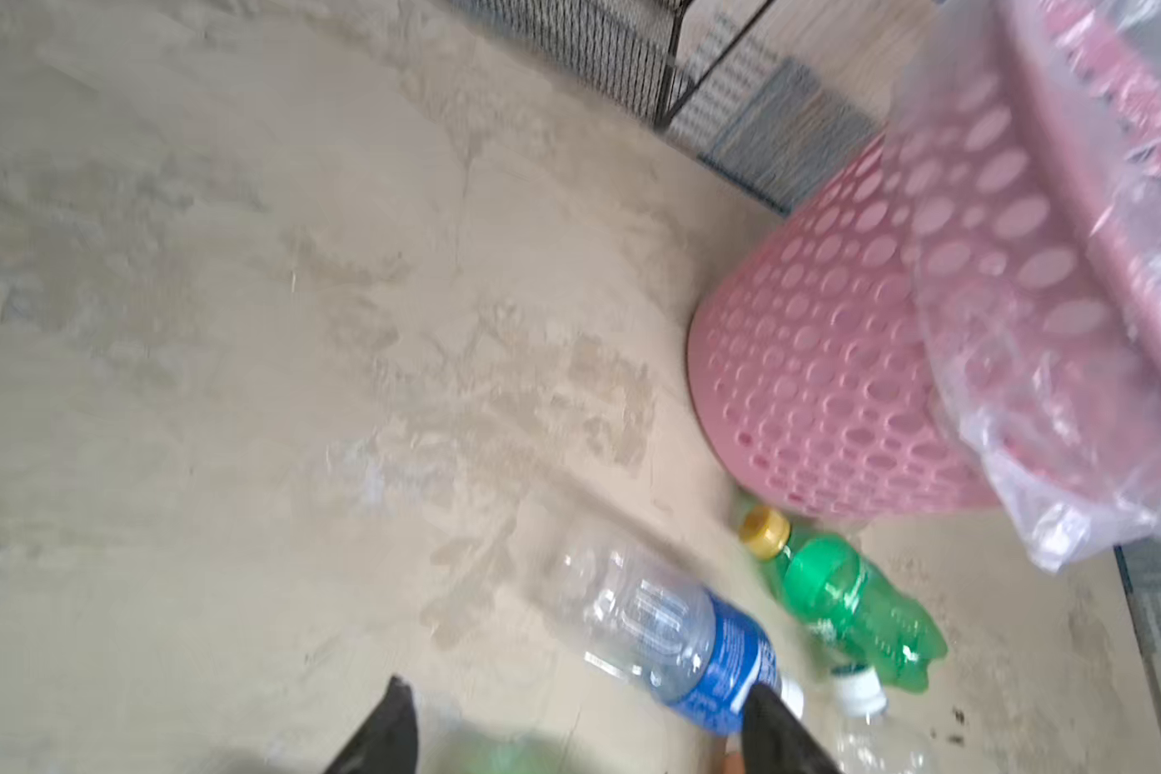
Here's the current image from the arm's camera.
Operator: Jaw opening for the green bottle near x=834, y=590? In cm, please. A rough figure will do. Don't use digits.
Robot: Six centimetres
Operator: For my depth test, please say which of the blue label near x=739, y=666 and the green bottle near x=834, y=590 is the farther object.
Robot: The green bottle
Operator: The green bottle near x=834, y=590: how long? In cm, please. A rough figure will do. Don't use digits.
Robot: Fifteen centimetres
